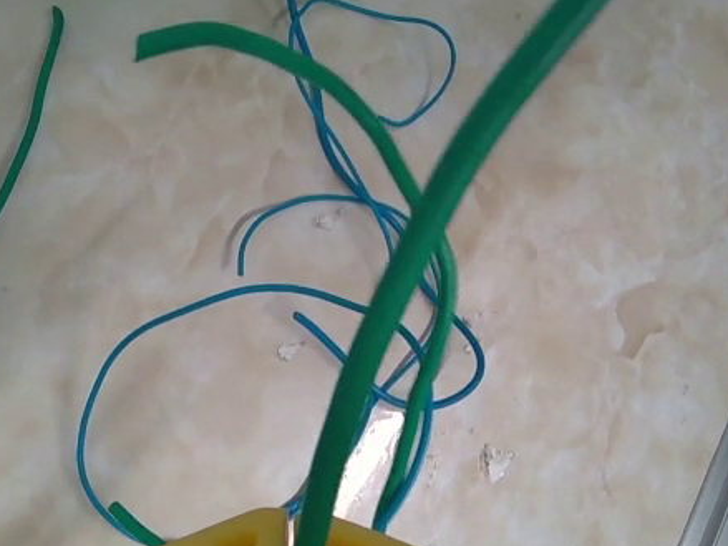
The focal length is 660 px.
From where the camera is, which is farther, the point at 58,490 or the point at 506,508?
the point at 506,508

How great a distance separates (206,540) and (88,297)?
135mm

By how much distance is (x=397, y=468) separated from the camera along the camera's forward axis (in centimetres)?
23.0

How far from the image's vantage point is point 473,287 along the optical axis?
27.1cm

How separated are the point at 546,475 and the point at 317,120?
6.59 inches

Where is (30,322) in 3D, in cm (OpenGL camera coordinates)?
(-9.8, -1.5, -18.2)

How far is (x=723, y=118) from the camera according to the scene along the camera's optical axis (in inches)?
15.24

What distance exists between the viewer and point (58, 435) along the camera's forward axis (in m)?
0.179

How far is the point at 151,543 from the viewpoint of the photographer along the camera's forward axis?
18.3 cm

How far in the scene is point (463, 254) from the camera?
272mm

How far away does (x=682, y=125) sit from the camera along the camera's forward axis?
1.204ft

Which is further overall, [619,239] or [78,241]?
[619,239]

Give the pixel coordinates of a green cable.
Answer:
(431, 219)

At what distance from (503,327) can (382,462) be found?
79mm

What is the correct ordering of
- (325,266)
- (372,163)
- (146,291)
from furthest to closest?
(372,163)
(325,266)
(146,291)

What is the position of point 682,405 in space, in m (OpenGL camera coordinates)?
(0.148, -0.062, -0.319)

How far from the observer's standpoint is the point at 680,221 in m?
0.349

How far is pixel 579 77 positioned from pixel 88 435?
10.88 inches
